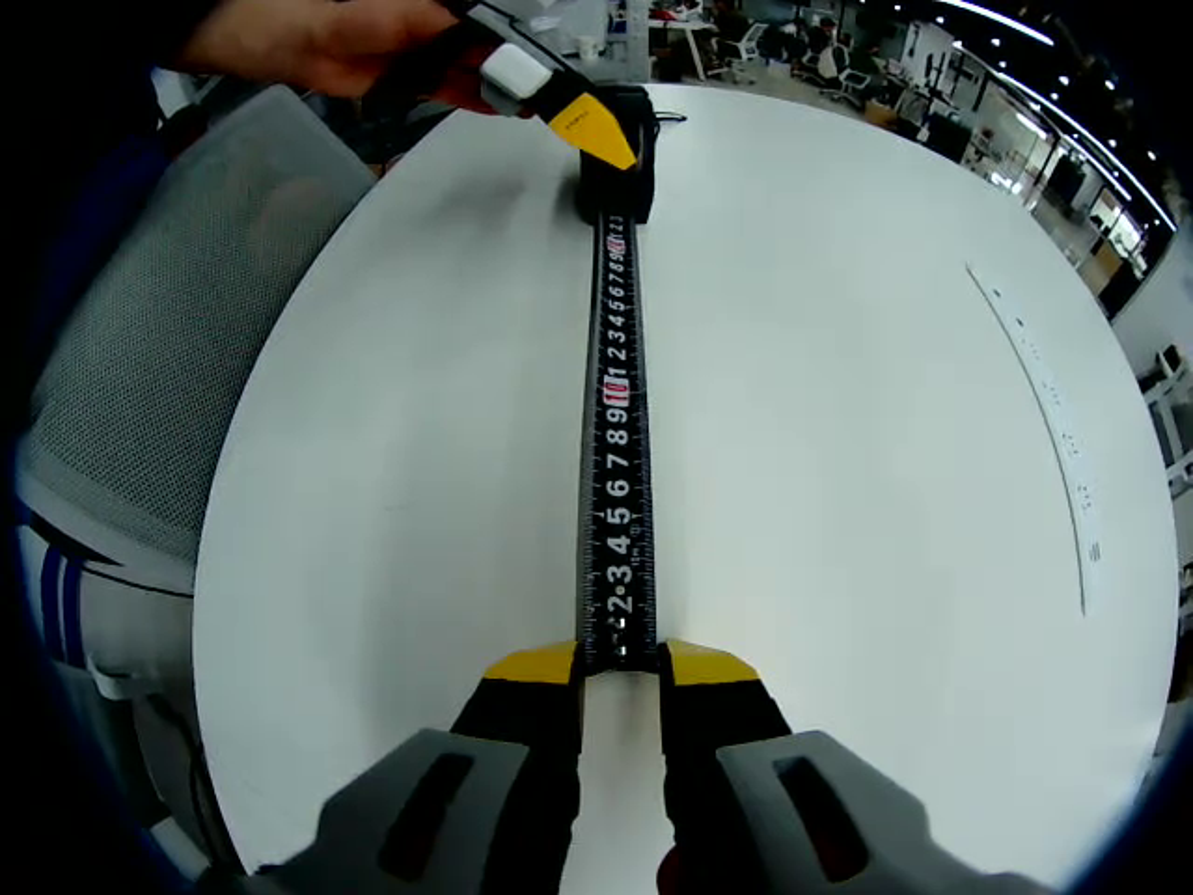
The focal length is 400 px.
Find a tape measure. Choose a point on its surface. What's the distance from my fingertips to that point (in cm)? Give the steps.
Where the fingertips would meet: pixel (624, 639), depth ≈ 12.5 cm
Tape measure: pixel (619, 634), depth ≈ 11.3 cm
Forward = object depth − fingertip depth = 11.3 − 12.5 = -1.2 cm
Right of the fingertips ≈ -0.2 cm
Down from the fingertips ≈ -0.8 cm
Total distance = √(forward² + right² + down²) = √((-1.2)² + (-0.2)² + (-0.8)²) = 1.5 cm
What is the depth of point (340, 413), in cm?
17.4
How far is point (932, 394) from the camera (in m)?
0.167
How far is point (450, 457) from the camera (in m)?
0.162
